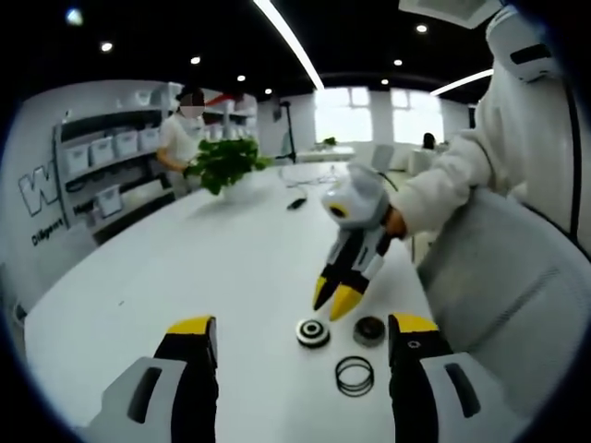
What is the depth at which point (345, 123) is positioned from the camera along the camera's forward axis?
446.6cm

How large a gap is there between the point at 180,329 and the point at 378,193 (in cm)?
23.9

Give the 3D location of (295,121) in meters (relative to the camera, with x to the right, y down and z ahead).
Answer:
(-0.125, -2.816, 4.720)

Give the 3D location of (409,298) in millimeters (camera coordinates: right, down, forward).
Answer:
(177, 116, 266)

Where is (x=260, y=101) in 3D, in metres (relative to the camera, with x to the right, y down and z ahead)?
(-1.053, -3.408, 4.472)

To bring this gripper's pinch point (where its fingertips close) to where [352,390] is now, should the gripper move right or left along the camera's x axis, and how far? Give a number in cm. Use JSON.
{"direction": "right", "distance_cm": 5.4}

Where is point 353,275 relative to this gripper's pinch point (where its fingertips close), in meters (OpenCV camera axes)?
(0.063, 0.002, 0.118)

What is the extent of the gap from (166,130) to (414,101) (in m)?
5.52

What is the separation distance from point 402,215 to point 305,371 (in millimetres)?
242

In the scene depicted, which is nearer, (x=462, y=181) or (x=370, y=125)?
(x=462, y=181)

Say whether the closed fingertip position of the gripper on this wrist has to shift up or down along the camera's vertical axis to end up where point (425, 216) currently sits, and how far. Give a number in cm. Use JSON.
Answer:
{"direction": "up", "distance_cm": 7.4}

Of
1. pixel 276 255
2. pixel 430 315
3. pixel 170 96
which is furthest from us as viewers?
pixel 170 96

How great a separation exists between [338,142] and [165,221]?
482.7 centimetres

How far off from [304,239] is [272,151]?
16.021 feet

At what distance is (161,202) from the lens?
7.020 ft

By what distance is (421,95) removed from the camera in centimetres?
365.0

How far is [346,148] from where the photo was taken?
3965mm

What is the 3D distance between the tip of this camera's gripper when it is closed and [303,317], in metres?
0.17

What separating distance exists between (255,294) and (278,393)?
18.1cm

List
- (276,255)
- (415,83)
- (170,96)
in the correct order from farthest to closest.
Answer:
1. (415,83)
2. (170,96)
3. (276,255)

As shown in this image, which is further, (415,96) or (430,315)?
(415,96)

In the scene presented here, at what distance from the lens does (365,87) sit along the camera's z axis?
3.99 m

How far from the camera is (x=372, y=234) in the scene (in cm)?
24.1

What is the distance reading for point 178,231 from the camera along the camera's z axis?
2.011 feet

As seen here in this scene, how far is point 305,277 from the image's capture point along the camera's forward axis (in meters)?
0.35

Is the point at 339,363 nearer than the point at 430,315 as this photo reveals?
Yes

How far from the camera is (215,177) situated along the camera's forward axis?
2.395ft
